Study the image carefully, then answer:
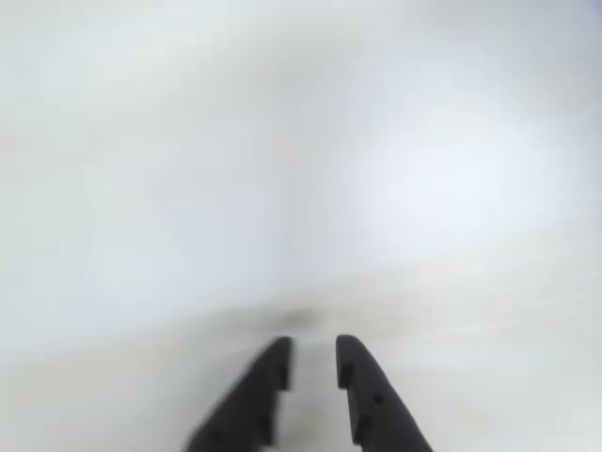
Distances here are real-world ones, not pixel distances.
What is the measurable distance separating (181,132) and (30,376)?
13.1cm

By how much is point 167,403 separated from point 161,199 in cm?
8.9

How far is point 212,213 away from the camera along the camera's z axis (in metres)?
0.145

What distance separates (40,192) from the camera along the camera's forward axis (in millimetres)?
155

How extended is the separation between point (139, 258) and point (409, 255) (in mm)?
117

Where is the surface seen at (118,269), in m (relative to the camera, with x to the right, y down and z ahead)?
(-0.071, 0.010, 0.148)

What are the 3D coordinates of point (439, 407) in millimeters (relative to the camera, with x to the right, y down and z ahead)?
(65, 63, 129)

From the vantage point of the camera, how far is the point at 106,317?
0.482 feet

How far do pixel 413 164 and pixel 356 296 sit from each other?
0.197 feet

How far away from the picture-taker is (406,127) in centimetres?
13.8

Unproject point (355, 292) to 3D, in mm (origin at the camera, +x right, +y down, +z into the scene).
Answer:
(34, 19, 136)

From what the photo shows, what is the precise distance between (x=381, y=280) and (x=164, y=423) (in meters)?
0.111

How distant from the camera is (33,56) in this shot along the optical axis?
0.163 meters

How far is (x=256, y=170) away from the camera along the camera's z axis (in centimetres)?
14.4

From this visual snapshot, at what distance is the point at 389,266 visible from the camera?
5.33 inches

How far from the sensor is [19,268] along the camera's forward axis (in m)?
0.154

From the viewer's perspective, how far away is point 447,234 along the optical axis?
134 millimetres

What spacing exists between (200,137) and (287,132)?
39 mm
